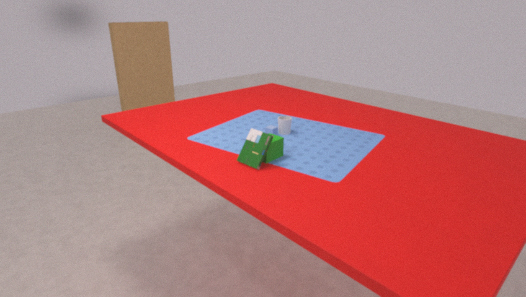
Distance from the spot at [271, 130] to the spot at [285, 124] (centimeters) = 5.9
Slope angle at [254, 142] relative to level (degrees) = 53
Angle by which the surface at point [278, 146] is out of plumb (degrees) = 0
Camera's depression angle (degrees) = 23
